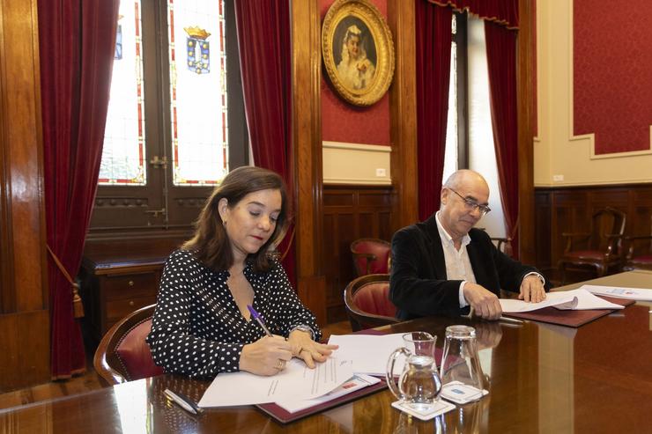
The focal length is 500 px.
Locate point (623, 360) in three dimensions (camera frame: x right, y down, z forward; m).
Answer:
(0.76, 0.37, 1.28)

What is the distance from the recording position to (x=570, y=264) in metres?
6.21

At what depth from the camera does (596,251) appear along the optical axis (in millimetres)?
5742

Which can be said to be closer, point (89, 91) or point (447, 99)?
point (89, 91)

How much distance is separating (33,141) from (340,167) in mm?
2716

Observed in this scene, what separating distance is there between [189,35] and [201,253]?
129 inches

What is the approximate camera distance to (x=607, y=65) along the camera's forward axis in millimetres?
6234

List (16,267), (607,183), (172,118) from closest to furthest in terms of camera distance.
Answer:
(16,267)
(172,118)
(607,183)

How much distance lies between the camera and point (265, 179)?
66.5 inches

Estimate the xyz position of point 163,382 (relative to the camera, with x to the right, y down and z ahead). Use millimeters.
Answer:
(-383, 390, 1176)

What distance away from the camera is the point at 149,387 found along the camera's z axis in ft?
3.70

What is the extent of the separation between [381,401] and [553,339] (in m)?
0.72

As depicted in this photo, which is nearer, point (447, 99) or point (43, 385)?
point (43, 385)

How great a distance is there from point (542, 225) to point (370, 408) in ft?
21.6

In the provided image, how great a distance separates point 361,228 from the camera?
5.18 metres

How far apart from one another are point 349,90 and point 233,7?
1.33m

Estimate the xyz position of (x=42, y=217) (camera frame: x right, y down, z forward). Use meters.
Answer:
(-1.85, 0.00, 3.25)

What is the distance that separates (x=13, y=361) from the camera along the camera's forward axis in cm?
313

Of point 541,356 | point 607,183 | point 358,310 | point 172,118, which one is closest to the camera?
point 541,356

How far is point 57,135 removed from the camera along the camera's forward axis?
331 cm

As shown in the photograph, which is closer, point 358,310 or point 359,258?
point 358,310

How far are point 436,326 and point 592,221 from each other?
5691 mm

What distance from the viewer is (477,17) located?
19.4 ft
